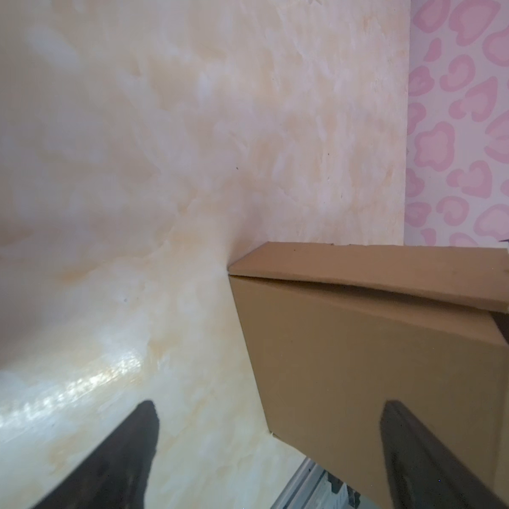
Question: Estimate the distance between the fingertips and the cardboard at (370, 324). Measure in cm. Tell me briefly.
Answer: The gap is 7.0 centimeters.

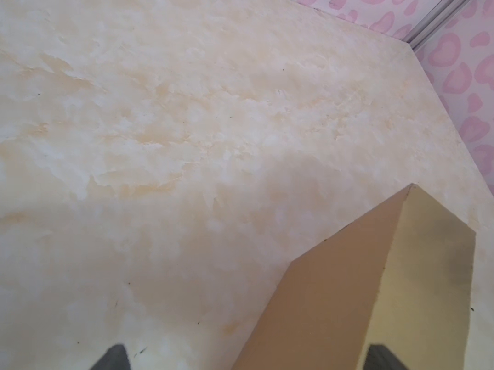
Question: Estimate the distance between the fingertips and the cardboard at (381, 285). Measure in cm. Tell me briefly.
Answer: The gap is 8.7 centimeters.

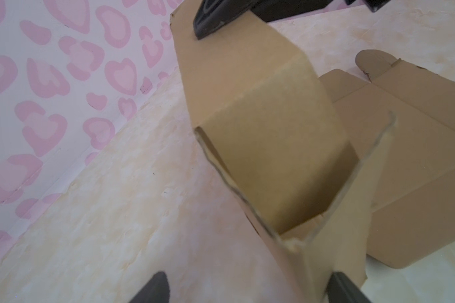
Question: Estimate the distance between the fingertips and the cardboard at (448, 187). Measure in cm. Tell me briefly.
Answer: The gap is 18.2 centimeters.

